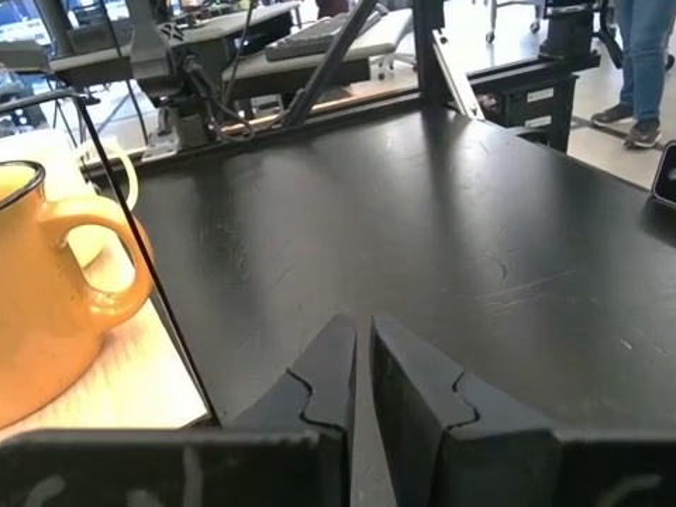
What is the distance between the spot at pixel (227, 128) and the spot at pixel (55, 289), measured point to point (centimeters)?
=> 51.0 cm
The spot at pixel (231, 238) or the spot at pixel (55, 289): which one is nearer the camera?
=> the spot at pixel (55, 289)
Is the spot at pixel (627, 385) less than 50 cm away from where the picture was taken? Write 1 for yes and 0 for no.
=> 1
Say the depth of the spot at pixel (655, 285). Give it in centimeters.
=> 28.2 cm
How much distance lies between the spot at pixel (231, 238) and the spot at pixel (655, 285), point to point (centimeters)?
=> 32.3 cm
Find how much deeper the spot at pixel (597, 121) is than the spot at pixel (659, 413) in this image. Give it in centimeters.
=> 222.3 cm
